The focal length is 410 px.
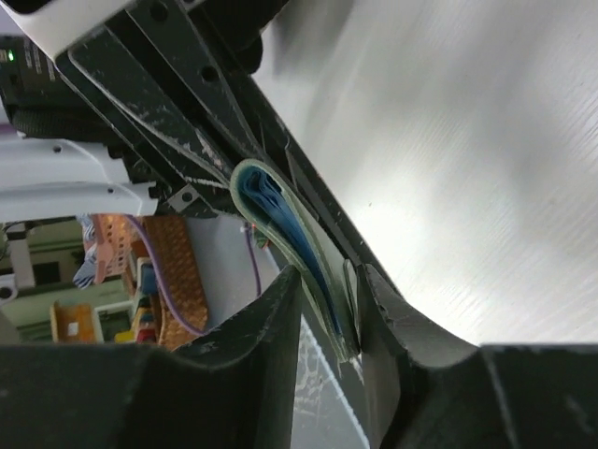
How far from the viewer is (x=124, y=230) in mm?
871

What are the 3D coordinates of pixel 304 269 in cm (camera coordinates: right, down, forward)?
(0.2, 1.5, 13.7)

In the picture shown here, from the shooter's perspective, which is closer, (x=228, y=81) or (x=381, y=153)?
(x=228, y=81)

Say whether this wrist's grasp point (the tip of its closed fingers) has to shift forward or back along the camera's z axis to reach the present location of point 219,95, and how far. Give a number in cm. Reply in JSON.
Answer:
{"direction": "forward", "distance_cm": 3.4}

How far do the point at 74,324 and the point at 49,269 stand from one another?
76.9 cm

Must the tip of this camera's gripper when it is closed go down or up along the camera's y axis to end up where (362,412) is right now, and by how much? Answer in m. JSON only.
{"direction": "down", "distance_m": 0.178}

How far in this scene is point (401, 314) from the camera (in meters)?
0.093

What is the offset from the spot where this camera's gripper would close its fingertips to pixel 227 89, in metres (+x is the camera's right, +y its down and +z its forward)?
(-0.043, -0.079, 0.038)

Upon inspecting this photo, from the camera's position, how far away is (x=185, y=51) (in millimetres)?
182

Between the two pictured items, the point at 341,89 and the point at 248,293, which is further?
the point at 248,293

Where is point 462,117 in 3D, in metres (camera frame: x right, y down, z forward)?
(0.115, -0.075, 0.274)

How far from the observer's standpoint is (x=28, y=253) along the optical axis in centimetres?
79.5

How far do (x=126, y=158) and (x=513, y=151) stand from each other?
28.1 centimetres

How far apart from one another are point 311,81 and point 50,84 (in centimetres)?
24.7

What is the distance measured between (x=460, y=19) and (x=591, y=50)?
3.67 inches

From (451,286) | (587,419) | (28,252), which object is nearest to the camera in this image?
(587,419)

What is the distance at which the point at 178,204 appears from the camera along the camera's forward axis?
0.233m

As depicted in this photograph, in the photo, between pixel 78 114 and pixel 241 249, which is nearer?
pixel 78 114

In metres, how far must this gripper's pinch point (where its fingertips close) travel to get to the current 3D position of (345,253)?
0.260

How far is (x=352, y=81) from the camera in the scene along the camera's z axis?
1.214 feet

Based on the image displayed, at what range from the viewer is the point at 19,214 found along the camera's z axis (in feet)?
1.238

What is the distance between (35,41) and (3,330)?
77.2 cm

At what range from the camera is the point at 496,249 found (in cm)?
26.3

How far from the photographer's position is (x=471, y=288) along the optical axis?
11.18 inches

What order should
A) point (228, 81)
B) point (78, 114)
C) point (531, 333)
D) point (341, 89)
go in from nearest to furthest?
point (228, 81), point (531, 333), point (78, 114), point (341, 89)

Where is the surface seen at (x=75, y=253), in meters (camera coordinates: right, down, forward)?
(-2.719, 0.348, 5.153)

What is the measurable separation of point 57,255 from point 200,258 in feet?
16.524
